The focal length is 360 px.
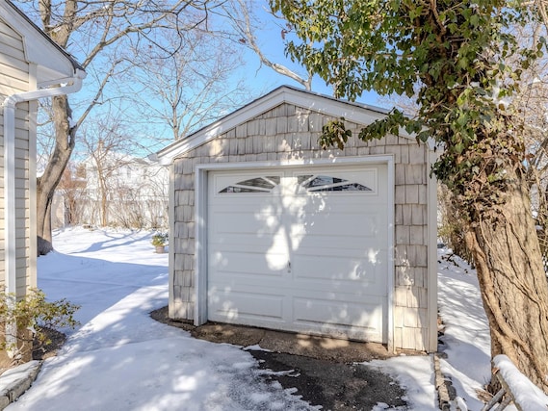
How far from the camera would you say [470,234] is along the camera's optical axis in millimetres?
2725

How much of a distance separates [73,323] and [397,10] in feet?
12.9

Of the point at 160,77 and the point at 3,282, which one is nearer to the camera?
the point at 3,282

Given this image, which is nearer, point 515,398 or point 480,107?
point 515,398

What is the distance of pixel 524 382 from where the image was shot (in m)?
1.85

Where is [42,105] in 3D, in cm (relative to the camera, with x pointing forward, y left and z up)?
(1113, 710, 308)

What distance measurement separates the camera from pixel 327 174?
4.42 m

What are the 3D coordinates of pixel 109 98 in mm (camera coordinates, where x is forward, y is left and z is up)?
(12585, 5726, 3715)

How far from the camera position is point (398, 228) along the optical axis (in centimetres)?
399

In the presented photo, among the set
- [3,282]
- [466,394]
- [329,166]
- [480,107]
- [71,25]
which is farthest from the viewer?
[71,25]

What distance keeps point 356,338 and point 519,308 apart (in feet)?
6.69

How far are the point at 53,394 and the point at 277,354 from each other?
2.07 meters

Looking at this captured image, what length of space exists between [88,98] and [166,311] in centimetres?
901

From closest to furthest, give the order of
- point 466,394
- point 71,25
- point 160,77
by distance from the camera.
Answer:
point 466,394
point 71,25
point 160,77

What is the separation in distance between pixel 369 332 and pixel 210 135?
3.18 metres

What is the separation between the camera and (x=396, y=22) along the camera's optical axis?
270cm

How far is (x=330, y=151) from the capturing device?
427 centimetres

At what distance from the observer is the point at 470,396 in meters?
2.88

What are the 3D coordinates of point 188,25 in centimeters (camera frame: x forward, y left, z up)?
(735, 174, 366)

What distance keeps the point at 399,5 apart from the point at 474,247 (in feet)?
5.94

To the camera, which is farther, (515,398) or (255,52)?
(255,52)

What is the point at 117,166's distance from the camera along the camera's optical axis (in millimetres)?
17421

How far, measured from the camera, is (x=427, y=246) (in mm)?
3884
